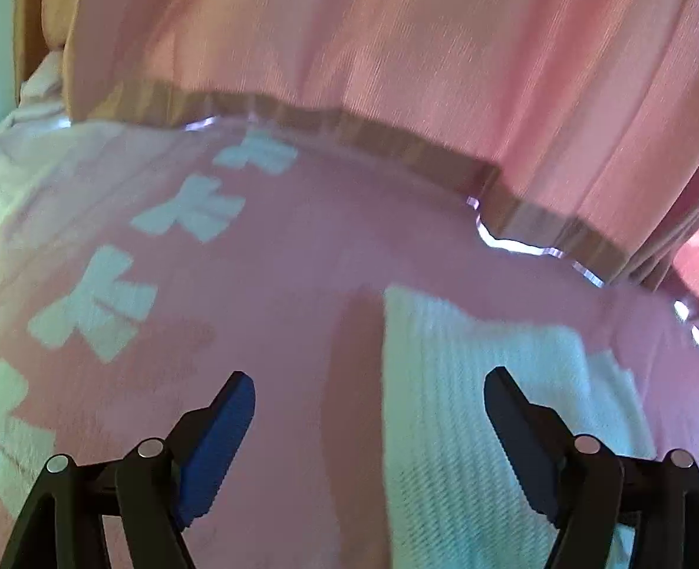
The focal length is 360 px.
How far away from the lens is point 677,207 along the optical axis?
0.380m

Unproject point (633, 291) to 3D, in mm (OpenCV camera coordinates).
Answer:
(511, 14, 515)

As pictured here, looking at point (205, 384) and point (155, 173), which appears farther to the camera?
point (155, 173)

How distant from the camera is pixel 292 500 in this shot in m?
0.210

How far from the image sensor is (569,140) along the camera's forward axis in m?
0.350

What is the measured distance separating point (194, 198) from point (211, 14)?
23.0 cm

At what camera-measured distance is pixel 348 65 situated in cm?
39.2

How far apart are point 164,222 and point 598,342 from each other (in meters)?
0.537

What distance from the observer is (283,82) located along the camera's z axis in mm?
407

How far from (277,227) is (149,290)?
0.149 m

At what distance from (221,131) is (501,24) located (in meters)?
0.394

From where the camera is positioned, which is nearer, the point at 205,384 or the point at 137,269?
the point at 205,384

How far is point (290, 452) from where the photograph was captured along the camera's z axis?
235 mm

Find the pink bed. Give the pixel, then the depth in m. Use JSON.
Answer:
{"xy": [263, 269], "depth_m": 0.335}

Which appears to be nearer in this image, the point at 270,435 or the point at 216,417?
the point at 216,417

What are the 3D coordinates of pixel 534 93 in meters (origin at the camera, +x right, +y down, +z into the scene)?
(0.230, -0.240, 0.370)

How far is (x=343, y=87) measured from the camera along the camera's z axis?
416 mm

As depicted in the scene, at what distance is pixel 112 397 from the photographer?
0.711 ft
